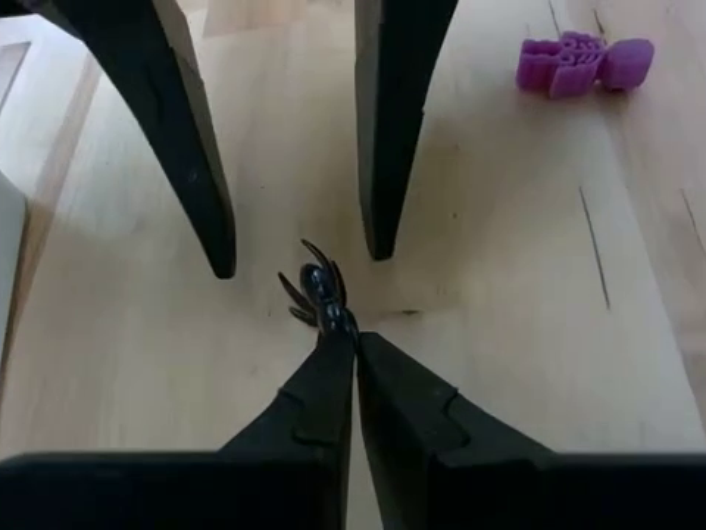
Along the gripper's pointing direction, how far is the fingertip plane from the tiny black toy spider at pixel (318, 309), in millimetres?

14 millimetres

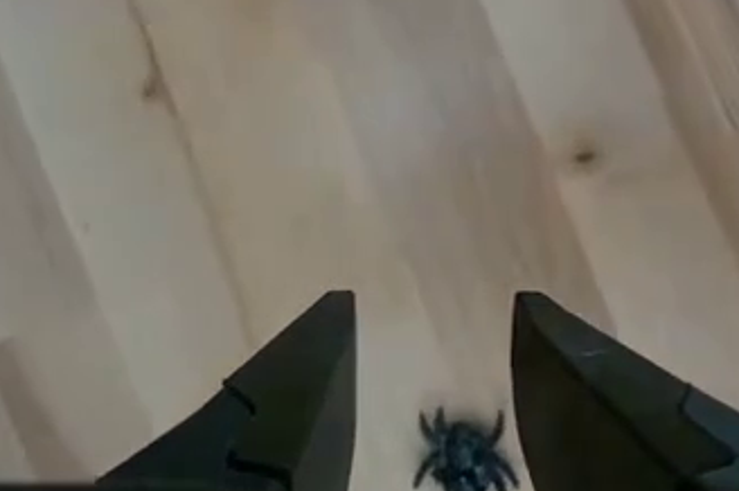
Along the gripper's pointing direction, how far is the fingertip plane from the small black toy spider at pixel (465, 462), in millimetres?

64 millimetres

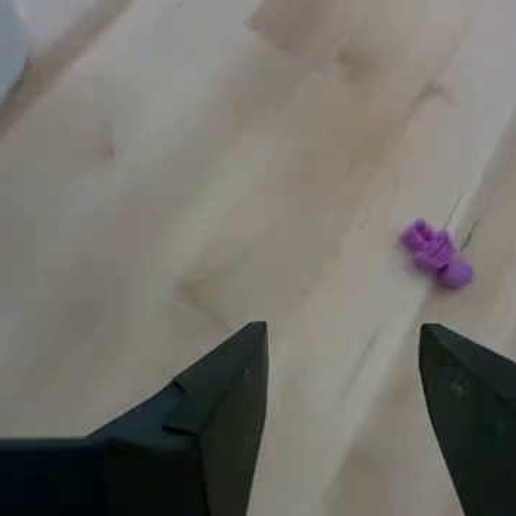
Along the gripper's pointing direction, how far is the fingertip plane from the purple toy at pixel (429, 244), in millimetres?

91 millimetres

